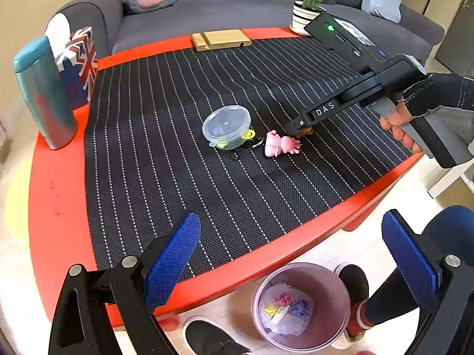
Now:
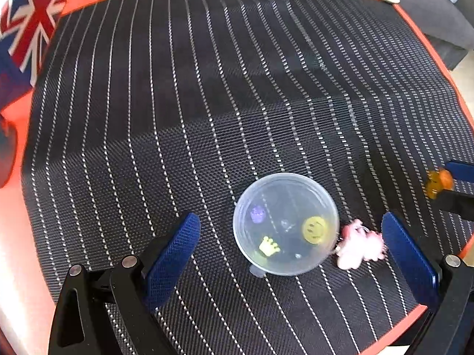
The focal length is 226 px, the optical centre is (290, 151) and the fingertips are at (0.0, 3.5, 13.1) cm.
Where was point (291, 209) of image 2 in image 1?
[229, 118]
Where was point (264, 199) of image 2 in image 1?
[216, 117]
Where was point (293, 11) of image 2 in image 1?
[237, 56]
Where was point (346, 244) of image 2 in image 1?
[267, 141]
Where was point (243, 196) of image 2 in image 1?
[206, 119]
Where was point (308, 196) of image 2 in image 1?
[238, 112]
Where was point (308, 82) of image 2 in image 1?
[245, 84]
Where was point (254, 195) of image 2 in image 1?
[212, 117]
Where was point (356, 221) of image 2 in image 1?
[272, 130]
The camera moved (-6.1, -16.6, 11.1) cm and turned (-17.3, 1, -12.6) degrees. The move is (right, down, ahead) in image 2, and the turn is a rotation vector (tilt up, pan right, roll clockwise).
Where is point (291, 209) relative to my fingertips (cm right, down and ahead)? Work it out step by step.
In image 1: (229, 118)
Lens distortion: small
With the camera's turn undone = (229, 118) rotated by (17.3, -1, 12.6) degrees = (236, 28)
Parallax in y = 28 - 209 = -181 px
Pixels from centre = 28 - 151 = -123 px
Depth = (focal length * move down - pixels from centre * move ahead) / parallax = (226 * (-16.6) - (-123) * 11.1) / (-181) = (-3751.6 - (-1365.3)) / (-181) = -2386.3 / (-181) = 13.2 cm
Right of the camera = (x - centre x) * depth / focal length = (291 - 290) * 13.2 / 226 = 0.1 cm
Down from the camera = (y - centre y) * depth / focal length = (209 - 151) * 13.2 / 226 = 3.4 cm
From the fingertips = (right, down, depth) - fingertips = (0.1, 3.4, 13.2) - (0.0, 3.5, 13.1) = (0.1, -0.1, 0.1) cm
If I closed now, would that point be between the fingertips? yes
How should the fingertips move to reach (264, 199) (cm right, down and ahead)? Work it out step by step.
In image 1: (216, 117)
Lens distortion: small
With the camera's turn undone = (216, 117) rotated by (17.3, -1, 12.6) degrees = (222, 23)
Parallax in y = 23 - 199 = -176 px
Pixels from centre = 23 - 151 = -128 px
Depth = (focal length * move down - pixels from centre * move ahead) / parallax = (226 * (-16.6) - (-128) * 11.1) / (-176) = (-3751.6 - (-1420.8)) / (-176) = -2330.8 / (-176) = 13.2 cm
Right of the camera = (x - centre x) * depth / focal length = (264 - 290) * 13.2 / 226 = -1.5 cm
Down from the camera = (y - centre y) * depth / focal length = (199 - 151) * 13.2 / 226 = 2.8 cm
From the fingertips = (right, down, depth) - fingertips = (-1.5, 2.8, 13.2) - (0.0, 3.5, 13.1) = (-1.5, -0.7, 0.1) cm
If I closed now, would that point be between the fingertips? yes
